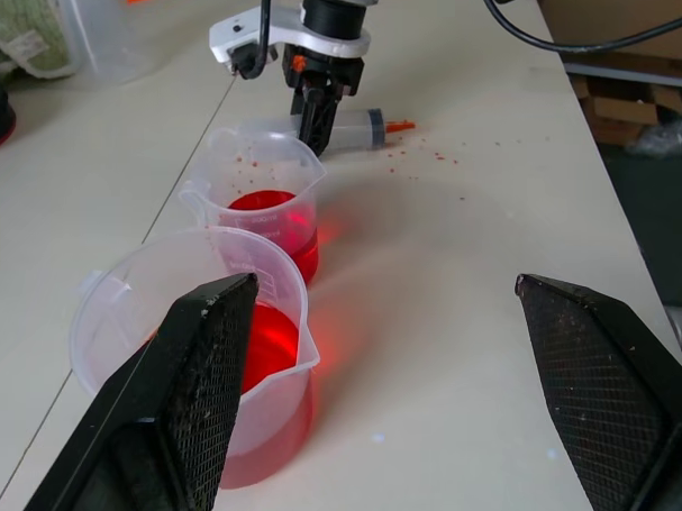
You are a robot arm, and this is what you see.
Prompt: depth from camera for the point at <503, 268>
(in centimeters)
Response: Roughly 32.7 cm from the viewpoint.

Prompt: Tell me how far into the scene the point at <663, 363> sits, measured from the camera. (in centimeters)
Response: That's 6.4 cm.

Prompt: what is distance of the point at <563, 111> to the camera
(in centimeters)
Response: About 46.4 cm from the camera.

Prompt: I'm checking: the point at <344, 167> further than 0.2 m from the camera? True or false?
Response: true

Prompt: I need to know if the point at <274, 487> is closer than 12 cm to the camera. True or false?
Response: false

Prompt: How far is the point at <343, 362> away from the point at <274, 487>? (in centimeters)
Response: Somewhere around 8.1 cm.

